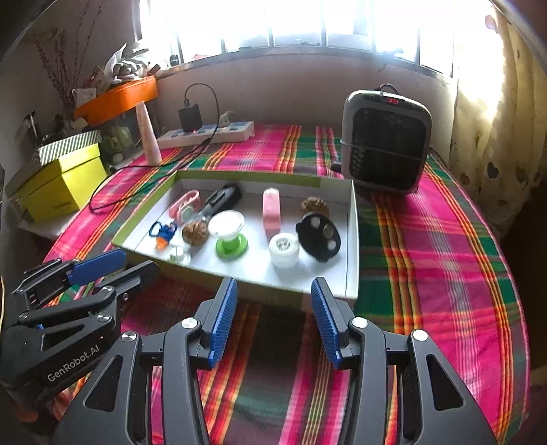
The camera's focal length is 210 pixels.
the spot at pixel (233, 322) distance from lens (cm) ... 15.6
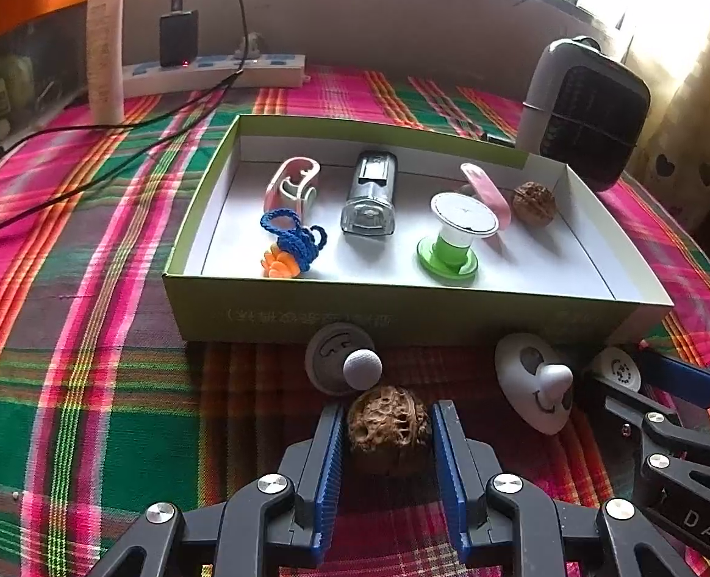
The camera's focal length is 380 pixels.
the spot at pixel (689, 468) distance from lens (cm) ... 6.6
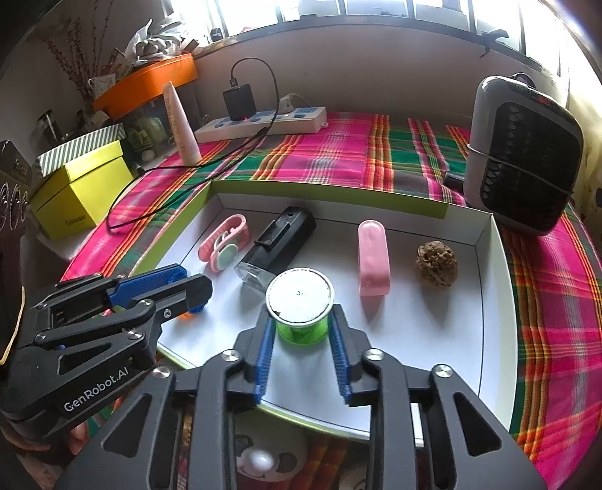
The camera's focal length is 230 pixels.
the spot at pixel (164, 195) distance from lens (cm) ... 27.8
